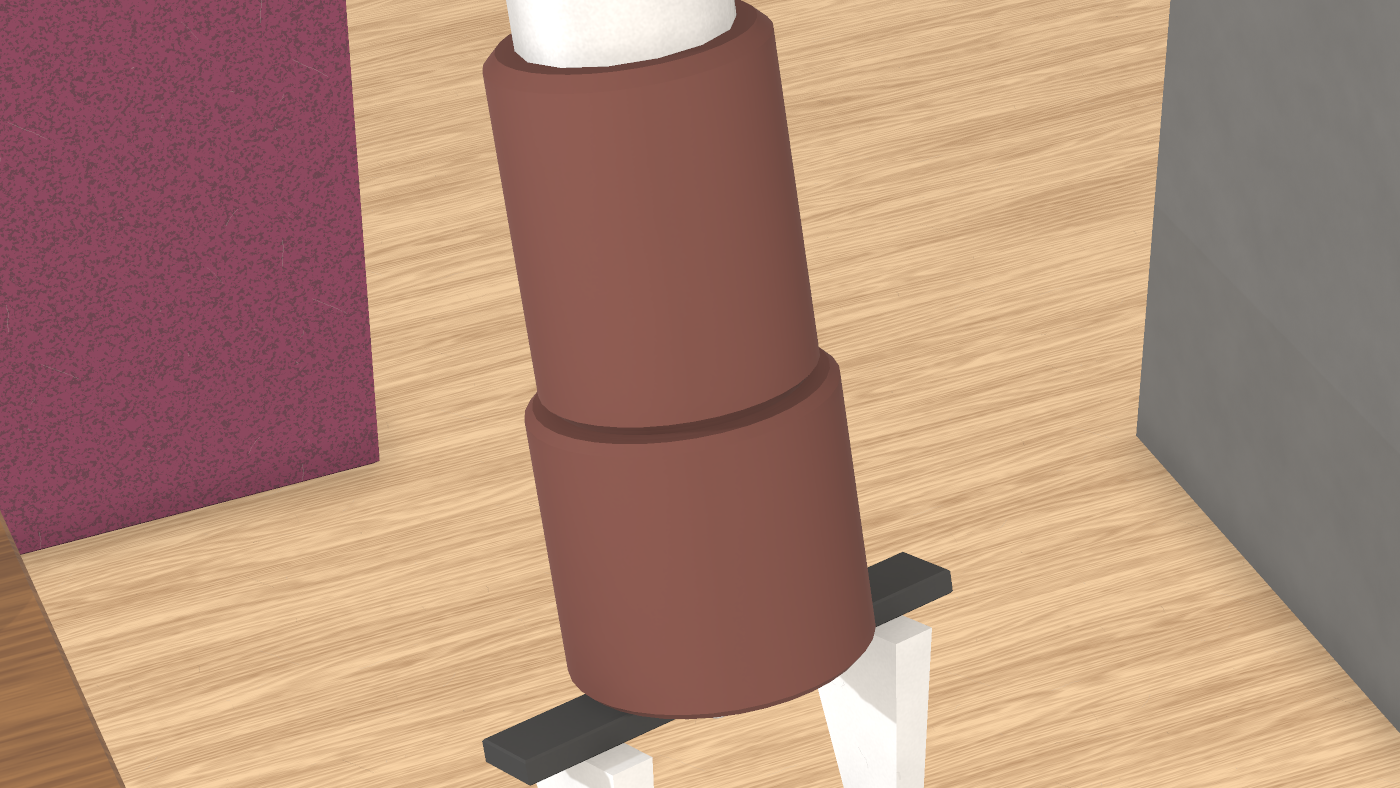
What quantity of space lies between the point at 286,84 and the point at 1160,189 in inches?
23.66

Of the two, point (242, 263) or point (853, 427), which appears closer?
point (242, 263)

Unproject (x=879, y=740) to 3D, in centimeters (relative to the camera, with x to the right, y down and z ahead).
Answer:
(4.0, 7.8, 82.0)

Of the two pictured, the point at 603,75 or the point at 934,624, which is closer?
the point at 603,75

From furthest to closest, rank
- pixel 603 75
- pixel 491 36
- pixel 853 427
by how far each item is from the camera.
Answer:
1. pixel 491 36
2. pixel 853 427
3. pixel 603 75

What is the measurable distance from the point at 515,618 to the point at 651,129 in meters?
1.79

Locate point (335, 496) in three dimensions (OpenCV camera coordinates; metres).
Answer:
(-0.259, 0.073, 2.608)

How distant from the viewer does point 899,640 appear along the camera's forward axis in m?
0.80

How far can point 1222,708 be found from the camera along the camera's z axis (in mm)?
2416

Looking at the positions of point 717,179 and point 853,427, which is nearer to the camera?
point 717,179

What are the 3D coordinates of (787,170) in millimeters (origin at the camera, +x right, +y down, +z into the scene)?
(18, -46, 748)

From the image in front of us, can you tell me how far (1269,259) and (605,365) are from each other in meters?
1.70

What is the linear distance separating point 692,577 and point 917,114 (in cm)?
228.6

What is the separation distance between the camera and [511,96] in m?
0.73

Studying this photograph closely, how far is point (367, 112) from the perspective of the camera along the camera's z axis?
119.11 inches

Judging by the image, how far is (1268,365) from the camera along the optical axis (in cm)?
243.5

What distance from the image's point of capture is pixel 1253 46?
7.704ft

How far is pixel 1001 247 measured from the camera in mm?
2858

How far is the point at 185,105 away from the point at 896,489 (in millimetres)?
580

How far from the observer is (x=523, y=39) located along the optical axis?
735mm

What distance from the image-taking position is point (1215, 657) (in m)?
2.46

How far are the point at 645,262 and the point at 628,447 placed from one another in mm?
40

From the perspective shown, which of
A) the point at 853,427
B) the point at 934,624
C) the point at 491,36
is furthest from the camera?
the point at 491,36
